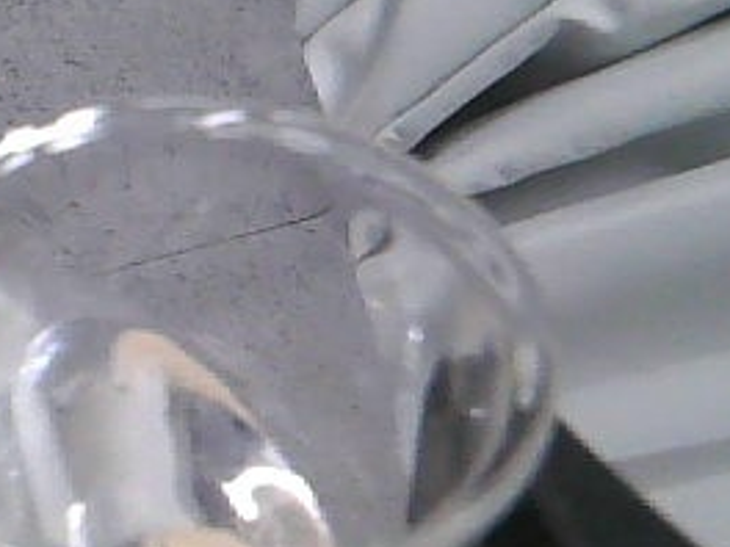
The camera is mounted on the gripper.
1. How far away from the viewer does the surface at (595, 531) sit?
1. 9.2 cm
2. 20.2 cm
1. 9.2 cm
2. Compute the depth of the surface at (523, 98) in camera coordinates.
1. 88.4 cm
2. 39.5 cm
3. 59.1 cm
3. 59.1 cm
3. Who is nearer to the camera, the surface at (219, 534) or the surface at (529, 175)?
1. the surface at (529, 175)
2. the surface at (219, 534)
2. the surface at (219, 534)
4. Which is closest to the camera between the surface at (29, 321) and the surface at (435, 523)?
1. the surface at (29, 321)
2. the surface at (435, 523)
2. the surface at (435, 523)
